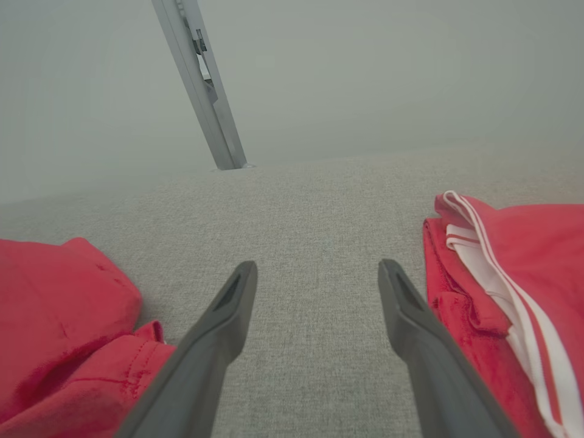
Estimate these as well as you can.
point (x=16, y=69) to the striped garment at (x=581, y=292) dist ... 0.92 m.
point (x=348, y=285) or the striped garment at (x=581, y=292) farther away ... Point (x=348, y=285).
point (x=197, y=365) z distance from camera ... 0.07 m.
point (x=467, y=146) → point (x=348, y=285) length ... 0.26 m.
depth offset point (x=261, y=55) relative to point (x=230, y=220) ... 0.28 m.
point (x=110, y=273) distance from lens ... 0.20 m.
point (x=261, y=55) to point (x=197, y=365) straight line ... 0.60 m.
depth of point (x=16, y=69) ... 0.62 m.
